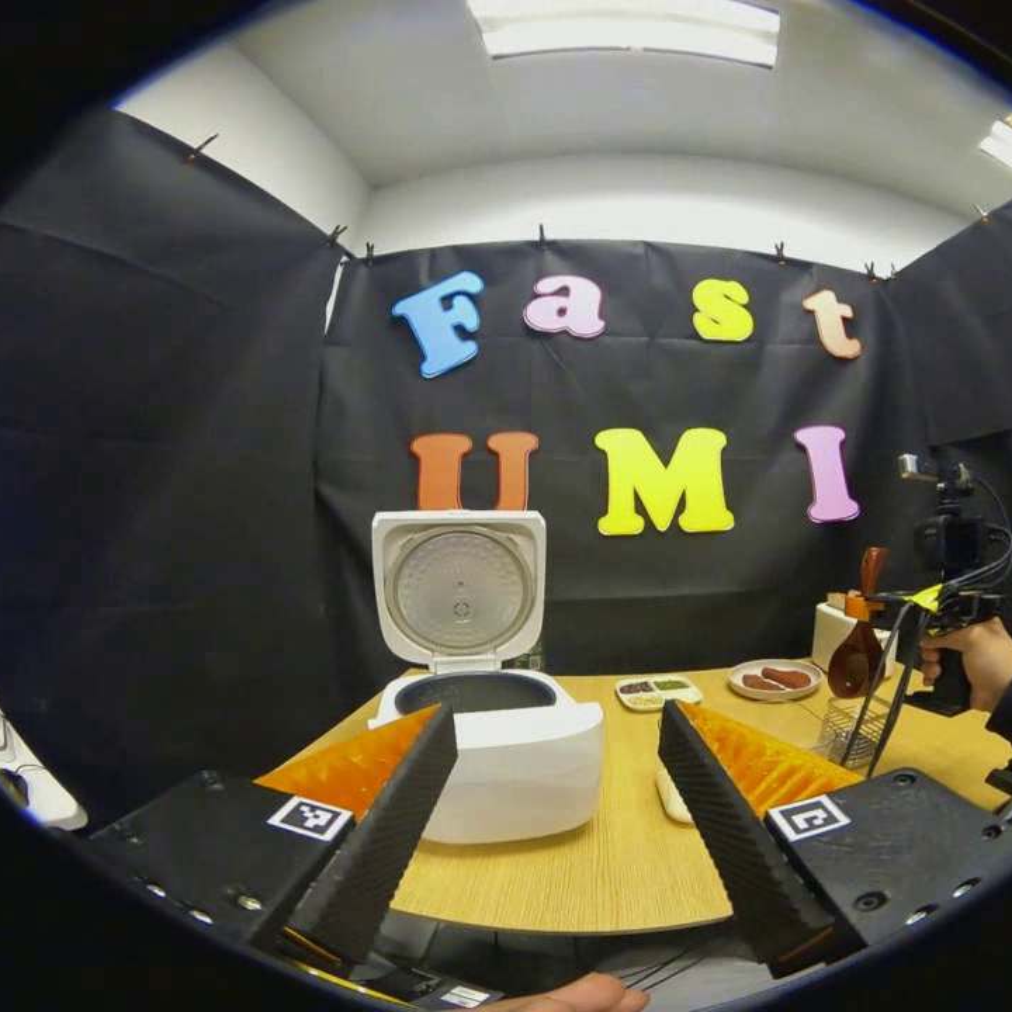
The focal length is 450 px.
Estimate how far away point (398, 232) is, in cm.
129.8
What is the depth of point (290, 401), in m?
0.860
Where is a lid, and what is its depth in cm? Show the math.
Pixel: (454, 557)
Endpoints: (375, 591), (543, 591)
Span in pixels = 543 - 375 = 168 px
True span ~ 21.8 cm
Depth = focal length * true span / span in pixels = 450 * 21.8 / 168 = 58.4 cm
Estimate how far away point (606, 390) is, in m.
1.048
